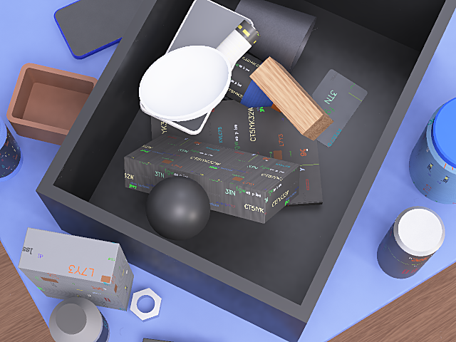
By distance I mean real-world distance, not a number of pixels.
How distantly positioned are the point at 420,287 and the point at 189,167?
1.036m

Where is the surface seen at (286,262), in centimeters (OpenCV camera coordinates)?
(6.6, 10.5, 118.5)

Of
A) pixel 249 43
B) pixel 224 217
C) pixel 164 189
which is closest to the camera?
pixel 164 189

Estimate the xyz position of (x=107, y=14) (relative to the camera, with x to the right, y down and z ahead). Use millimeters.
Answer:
(-147, -192, 1267)

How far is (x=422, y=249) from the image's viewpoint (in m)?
1.055

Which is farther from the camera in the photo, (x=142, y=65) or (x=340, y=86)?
(x=340, y=86)

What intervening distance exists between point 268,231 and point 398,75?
0.251 m

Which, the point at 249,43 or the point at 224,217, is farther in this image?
the point at 224,217

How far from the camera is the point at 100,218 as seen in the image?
1.027 metres

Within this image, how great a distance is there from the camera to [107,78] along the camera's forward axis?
3.511ft

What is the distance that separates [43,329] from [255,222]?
0.922m

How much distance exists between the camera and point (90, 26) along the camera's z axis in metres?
1.263

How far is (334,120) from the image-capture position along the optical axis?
4.045 feet

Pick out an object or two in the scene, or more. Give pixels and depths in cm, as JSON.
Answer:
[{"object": "nut", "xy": [140, 296], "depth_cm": 116.0}, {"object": "bowl", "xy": [185, 83], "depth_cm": 112.5}]

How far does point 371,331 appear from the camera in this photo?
1.997 metres

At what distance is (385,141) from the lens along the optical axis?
1051 millimetres

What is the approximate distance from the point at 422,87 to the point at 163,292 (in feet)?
1.298

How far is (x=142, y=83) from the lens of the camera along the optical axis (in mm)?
1111
